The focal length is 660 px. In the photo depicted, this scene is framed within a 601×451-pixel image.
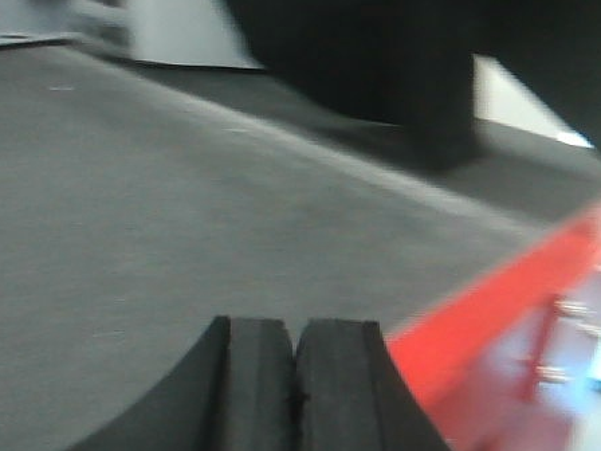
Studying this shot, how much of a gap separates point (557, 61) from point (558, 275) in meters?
0.298

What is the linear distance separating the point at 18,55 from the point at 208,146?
394 mm

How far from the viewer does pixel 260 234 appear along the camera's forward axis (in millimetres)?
486

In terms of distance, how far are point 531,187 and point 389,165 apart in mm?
136

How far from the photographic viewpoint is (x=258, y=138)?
2.269ft

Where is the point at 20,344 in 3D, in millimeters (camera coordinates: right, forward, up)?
(-143, 337, -61)

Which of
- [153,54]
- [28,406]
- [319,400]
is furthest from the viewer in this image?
[153,54]

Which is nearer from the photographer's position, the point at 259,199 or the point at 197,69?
the point at 259,199

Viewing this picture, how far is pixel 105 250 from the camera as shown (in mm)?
434

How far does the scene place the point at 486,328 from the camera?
41.9 cm

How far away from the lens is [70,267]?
40.9 cm

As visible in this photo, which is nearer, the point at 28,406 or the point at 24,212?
the point at 28,406

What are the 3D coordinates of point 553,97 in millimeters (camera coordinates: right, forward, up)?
(265, 706, 135)

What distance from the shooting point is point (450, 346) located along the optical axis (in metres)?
0.391

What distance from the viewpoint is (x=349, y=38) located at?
67.8 centimetres

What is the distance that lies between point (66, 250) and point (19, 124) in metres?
0.279

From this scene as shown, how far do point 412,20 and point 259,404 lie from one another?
0.575 metres

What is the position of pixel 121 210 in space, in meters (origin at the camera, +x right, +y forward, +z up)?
(-0.135, 0.495, 0.012)

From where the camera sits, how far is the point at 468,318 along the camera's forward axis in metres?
0.418

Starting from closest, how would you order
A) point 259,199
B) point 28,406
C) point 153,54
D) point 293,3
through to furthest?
1. point 28,406
2. point 259,199
3. point 293,3
4. point 153,54

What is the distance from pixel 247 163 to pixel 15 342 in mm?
324

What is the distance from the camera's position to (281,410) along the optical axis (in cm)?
8.7
